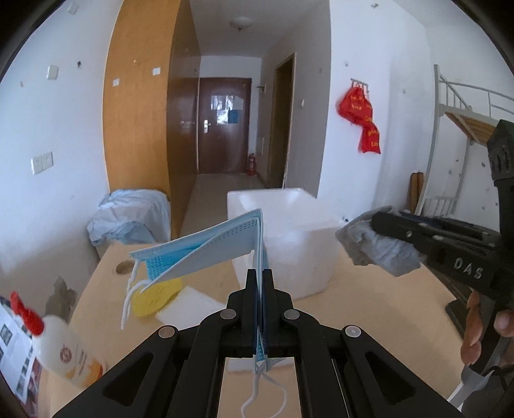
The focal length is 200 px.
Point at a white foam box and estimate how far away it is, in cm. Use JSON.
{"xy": [289, 238], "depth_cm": 27.1}
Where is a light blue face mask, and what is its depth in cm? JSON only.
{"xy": [205, 247], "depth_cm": 11.3}
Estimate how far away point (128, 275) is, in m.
0.375
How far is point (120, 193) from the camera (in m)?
1.331
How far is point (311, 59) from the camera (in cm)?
136.9
